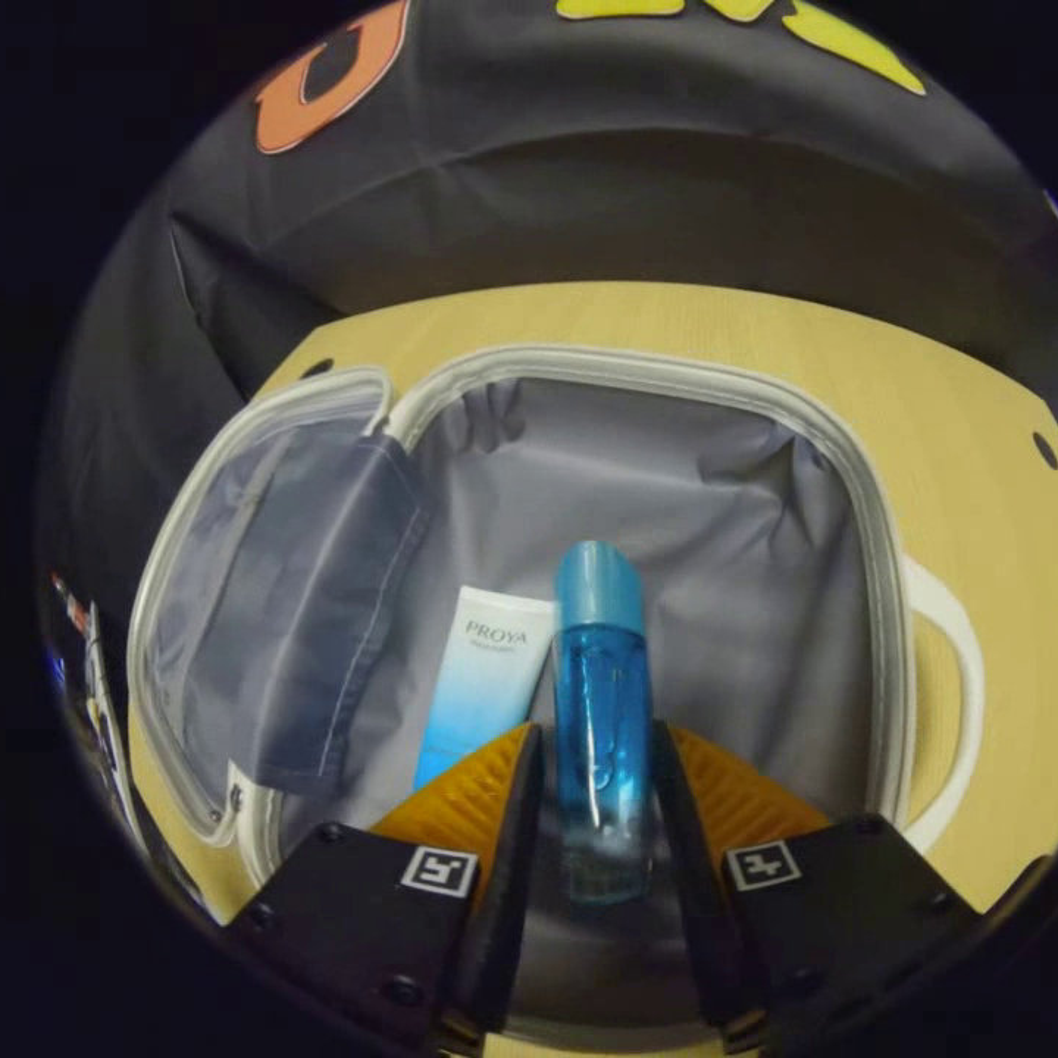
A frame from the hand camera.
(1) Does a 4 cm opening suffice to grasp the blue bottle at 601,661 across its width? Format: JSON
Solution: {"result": true}
